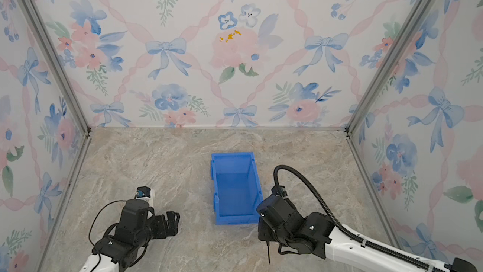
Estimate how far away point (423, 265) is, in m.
0.443
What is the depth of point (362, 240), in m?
0.504
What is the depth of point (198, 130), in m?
1.218
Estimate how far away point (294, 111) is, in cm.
119.7
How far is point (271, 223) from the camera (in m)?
0.635
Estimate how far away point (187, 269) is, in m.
0.854
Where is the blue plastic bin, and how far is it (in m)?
(237, 191), 1.047 m
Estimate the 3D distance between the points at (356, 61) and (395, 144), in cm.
32.9
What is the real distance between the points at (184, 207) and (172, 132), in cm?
36.9
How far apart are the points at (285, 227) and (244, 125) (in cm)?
71.5
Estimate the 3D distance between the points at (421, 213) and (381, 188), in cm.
22.6
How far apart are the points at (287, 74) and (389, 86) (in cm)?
37.0
